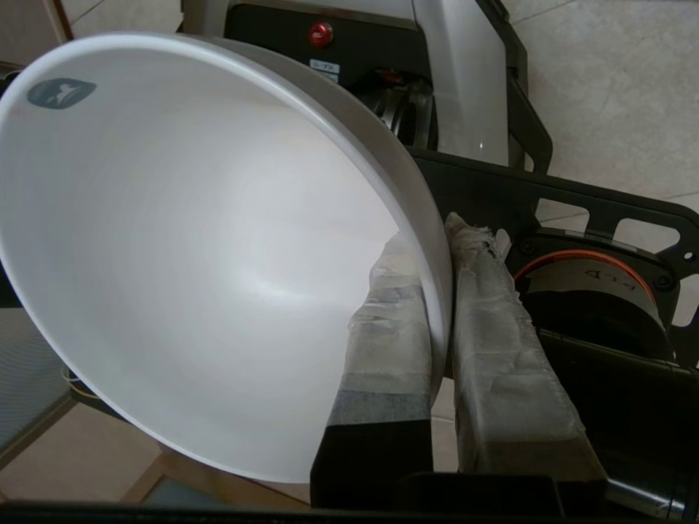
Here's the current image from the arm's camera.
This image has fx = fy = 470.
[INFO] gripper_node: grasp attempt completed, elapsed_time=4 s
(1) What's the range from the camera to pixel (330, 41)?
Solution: About 57.3 cm.
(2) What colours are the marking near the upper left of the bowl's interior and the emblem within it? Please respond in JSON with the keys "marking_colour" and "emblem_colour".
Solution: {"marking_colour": "grey", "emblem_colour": "white"}
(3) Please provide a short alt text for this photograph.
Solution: Robot gripper holding a white bowl
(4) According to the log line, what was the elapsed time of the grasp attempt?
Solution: The elapsed time recorded in the log was 4 s.
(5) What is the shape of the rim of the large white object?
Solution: The rim is round, appearing as an oval from this angle.
